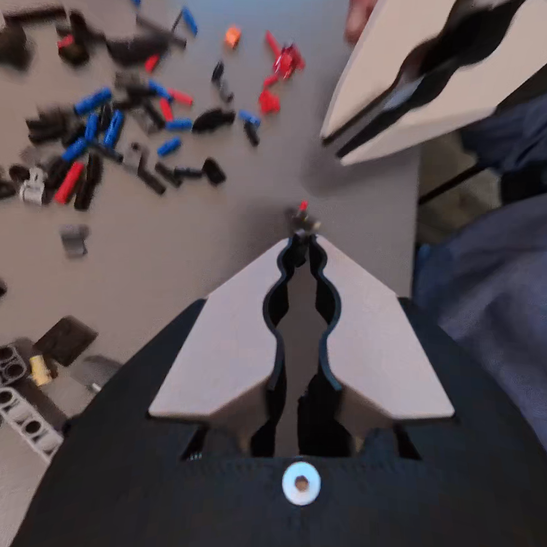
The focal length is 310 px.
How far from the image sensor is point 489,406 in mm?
60

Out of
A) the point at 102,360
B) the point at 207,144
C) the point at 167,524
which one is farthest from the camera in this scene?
the point at 207,144

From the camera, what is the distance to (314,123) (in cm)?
25.7

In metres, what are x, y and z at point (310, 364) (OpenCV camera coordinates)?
(0.026, 0.058, 0.195)

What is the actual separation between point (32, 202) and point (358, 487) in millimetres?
185

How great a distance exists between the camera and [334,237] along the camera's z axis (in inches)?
9.11

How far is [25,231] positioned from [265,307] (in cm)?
13.4

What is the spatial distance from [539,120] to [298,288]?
356 millimetres

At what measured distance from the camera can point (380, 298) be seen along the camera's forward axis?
3.62 inches

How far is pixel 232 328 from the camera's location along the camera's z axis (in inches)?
3.36

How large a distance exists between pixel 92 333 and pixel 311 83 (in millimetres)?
258

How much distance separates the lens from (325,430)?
185mm

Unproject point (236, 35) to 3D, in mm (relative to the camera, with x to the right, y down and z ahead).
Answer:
(-26, -182, 237)

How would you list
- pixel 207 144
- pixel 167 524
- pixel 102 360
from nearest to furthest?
pixel 167 524
pixel 102 360
pixel 207 144

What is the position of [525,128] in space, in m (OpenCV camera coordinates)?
(0.294, -0.169, 0.324)

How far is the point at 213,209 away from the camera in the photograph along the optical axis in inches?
7.80

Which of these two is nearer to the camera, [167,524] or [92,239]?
[167,524]

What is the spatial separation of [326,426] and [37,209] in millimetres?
194

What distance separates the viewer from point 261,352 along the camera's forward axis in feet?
0.26

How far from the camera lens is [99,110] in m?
0.19

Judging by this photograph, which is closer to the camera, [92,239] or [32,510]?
[32,510]

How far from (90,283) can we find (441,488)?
16.5 centimetres
